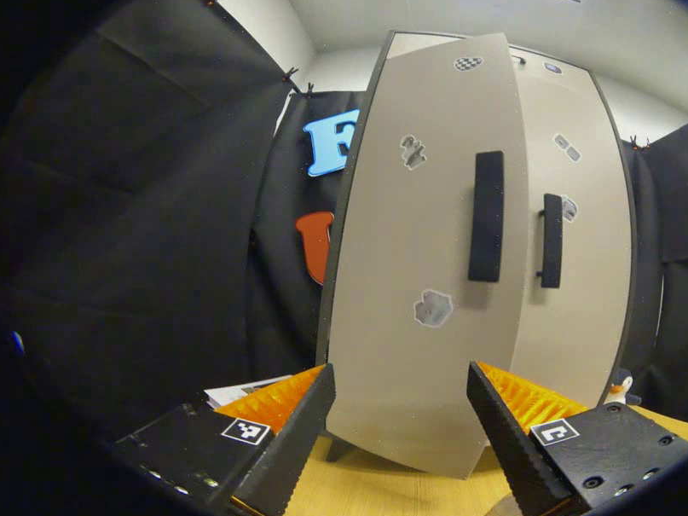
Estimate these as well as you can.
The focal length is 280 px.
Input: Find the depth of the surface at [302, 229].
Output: approx. 1057 millimetres
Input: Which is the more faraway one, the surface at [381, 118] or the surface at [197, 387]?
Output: the surface at [197, 387]
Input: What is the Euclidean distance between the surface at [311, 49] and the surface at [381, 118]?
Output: approx. 2508 millimetres
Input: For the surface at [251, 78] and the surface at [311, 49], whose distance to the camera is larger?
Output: the surface at [311, 49]
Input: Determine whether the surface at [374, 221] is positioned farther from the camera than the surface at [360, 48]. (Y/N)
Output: N
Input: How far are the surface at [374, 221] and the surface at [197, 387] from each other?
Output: approx. 892 millimetres
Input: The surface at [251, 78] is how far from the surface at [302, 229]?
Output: approx. 787 millimetres
